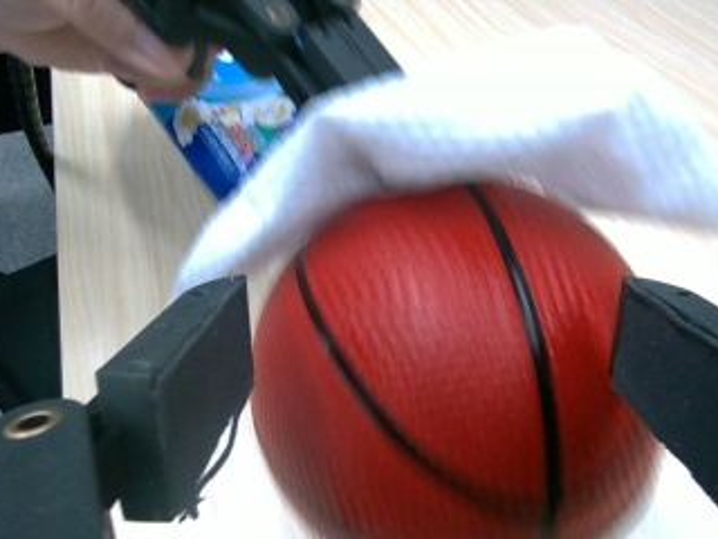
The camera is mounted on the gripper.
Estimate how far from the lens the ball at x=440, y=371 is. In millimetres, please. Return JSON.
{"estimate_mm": 102}
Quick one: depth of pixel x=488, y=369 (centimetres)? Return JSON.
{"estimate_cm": 9.2}
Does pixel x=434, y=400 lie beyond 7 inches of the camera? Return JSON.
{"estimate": false}
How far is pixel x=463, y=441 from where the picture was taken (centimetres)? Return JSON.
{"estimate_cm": 10.5}
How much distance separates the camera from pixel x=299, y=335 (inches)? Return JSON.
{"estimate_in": 4.7}
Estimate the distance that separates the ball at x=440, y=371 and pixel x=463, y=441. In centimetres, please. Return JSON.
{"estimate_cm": 1.7}
